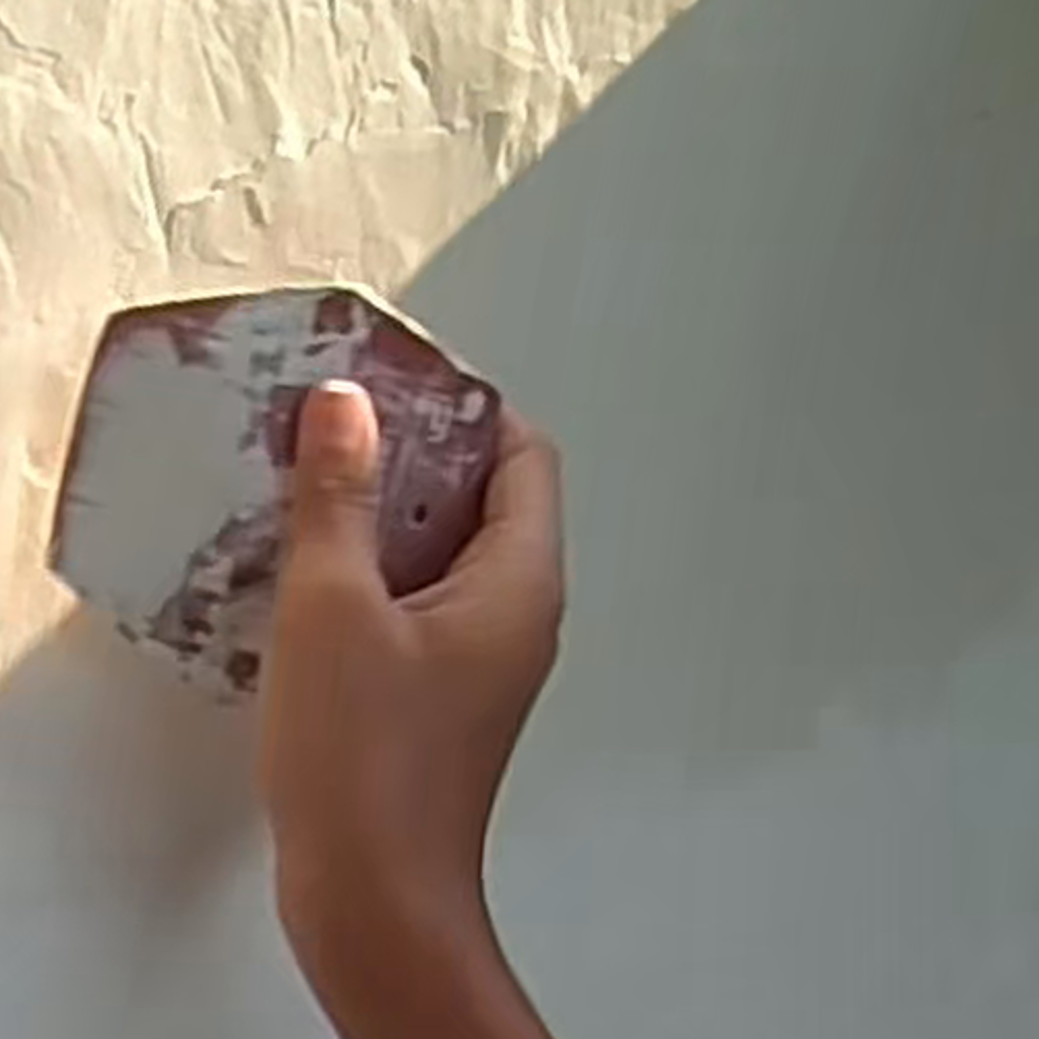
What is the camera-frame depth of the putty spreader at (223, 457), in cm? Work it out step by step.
Edges: (60, 483), (488, 483)
Physical size across the view ~ 10.2 cm
Size in the image = 488 - 60 = 428 px
Focal length ~ 1650 px
Distance = focal length * physical size / size in the image = 1650 * 10.2 / 428 = 39.3 cm
